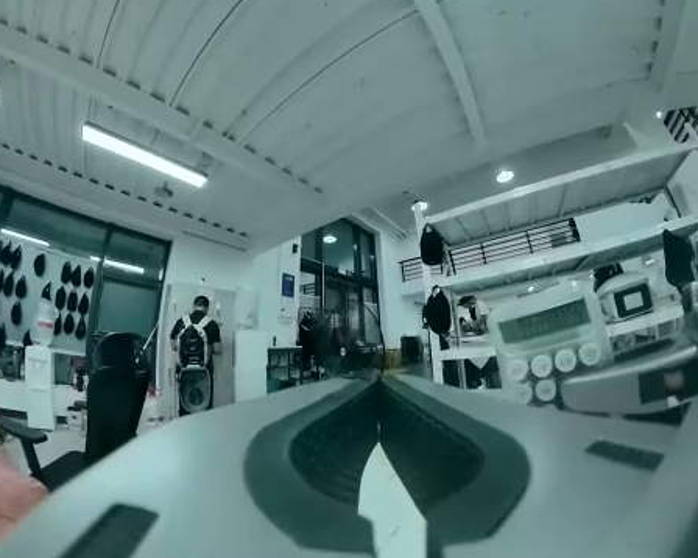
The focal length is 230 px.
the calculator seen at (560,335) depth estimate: 0.14 meters.
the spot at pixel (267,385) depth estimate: 3.33 meters.
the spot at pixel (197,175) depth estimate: 1.81 meters.
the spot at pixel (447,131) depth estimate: 1.82 meters.
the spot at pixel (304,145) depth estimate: 2.04 meters.
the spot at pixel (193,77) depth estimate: 1.23 meters.
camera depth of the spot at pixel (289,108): 1.63 meters.
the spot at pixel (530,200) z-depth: 1.16 meters.
